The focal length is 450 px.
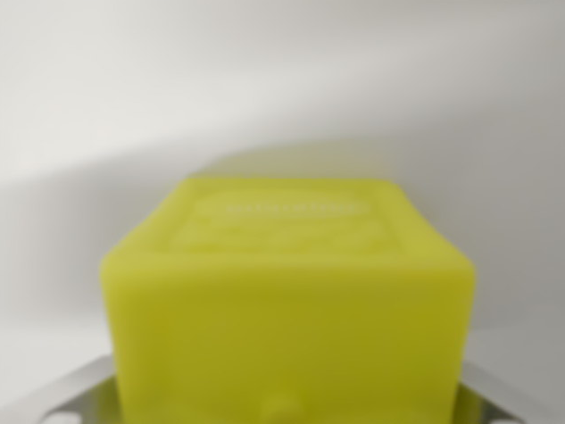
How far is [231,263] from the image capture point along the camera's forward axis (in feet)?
0.225

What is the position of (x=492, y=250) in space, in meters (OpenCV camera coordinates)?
(0.056, 0.010, 0.120)

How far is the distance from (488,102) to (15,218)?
0.123 meters

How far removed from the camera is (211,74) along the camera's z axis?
109mm

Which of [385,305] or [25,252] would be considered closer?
[385,305]

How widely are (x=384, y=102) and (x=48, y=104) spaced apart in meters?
0.082

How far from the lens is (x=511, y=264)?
121 millimetres

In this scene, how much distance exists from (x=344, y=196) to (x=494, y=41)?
0.052 metres

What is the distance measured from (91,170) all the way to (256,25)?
0.055 meters

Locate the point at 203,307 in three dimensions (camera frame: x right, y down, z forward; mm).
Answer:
(-12, 15, 69)

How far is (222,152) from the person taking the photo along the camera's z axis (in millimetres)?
114

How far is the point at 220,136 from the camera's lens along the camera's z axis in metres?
0.113

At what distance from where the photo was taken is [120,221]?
0.120 meters

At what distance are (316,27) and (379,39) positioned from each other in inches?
0.59

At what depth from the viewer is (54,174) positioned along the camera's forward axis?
0.117 metres

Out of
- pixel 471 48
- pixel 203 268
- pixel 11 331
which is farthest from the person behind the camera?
pixel 11 331

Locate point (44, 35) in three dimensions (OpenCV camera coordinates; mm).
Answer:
(-56, -41, 107)

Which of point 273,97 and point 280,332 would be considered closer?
point 280,332

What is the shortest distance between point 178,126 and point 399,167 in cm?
5.6

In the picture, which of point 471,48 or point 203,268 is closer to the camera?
point 203,268

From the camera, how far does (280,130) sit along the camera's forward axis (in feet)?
0.368

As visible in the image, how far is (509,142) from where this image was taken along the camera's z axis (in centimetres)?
11.2

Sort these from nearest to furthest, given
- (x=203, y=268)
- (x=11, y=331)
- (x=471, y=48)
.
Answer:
(x=203, y=268) < (x=471, y=48) < (x=11, y=331)
